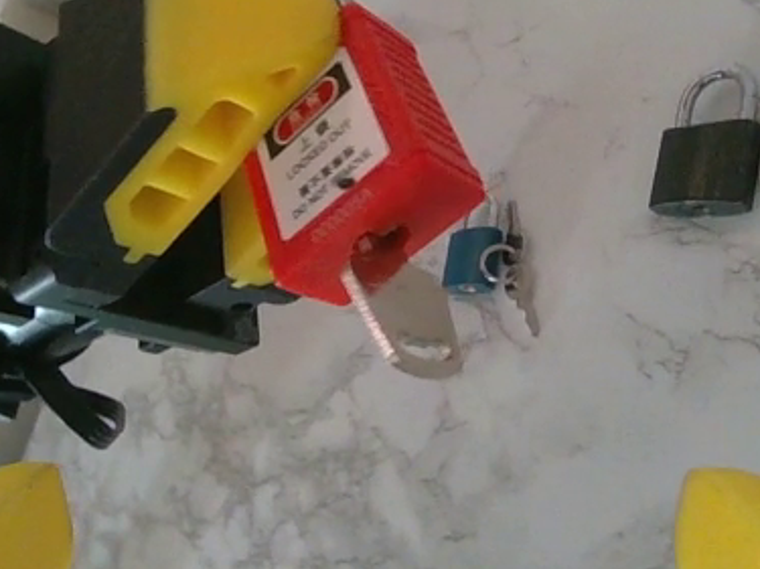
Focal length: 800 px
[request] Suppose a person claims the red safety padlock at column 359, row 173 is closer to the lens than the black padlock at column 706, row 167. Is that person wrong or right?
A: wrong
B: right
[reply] B
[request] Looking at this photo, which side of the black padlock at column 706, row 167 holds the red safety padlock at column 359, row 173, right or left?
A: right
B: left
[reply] B
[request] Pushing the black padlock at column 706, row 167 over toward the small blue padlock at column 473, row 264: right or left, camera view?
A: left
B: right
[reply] A
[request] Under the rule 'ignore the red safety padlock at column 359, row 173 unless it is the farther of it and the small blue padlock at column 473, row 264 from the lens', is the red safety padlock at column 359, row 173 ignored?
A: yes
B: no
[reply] A
